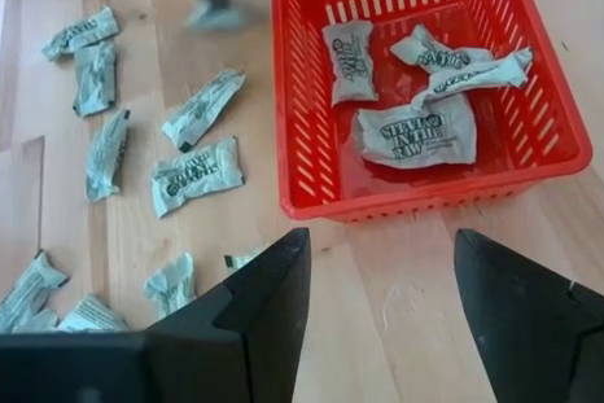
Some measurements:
Q1. Tell me how long the pale green packet located at (106, 148) is, end to end.
A1. Approximately 5.0 cm

Q2. The pale green packet located at (106, 148) is how far from the camera?
A2. Approximately 24.7 cm

